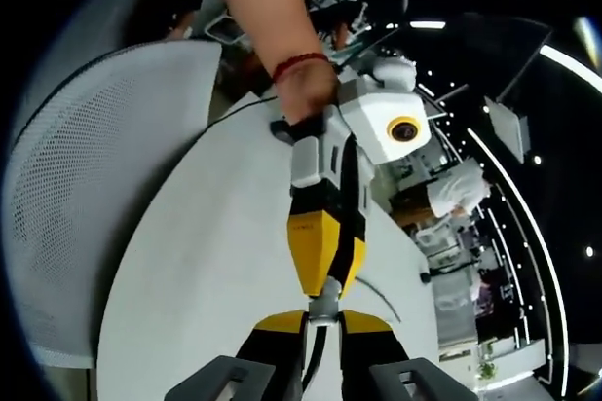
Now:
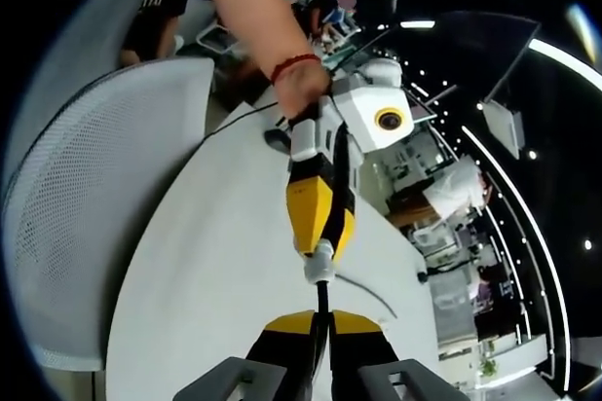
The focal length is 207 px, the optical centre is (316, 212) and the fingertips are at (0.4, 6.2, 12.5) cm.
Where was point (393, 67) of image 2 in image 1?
[407, 68]
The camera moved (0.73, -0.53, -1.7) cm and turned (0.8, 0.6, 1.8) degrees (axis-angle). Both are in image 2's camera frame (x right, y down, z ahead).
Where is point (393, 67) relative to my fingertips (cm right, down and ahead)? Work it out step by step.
Match in image 1: (407, 68)
Lens distortion: too large to triangulate
Depth by eye ≈ 14.8 cm
Right of the camera ≈ 7.1 cm
Down from the camera ≈ -13.4 cm
Offset = (right, down, depth) - fingertips = (7.1, -13.4, 14.8) - (0.4, 6.2, 12.5) = (6.7, -19.6, 2.3) cm
Would closing now pinch that exact spot? no
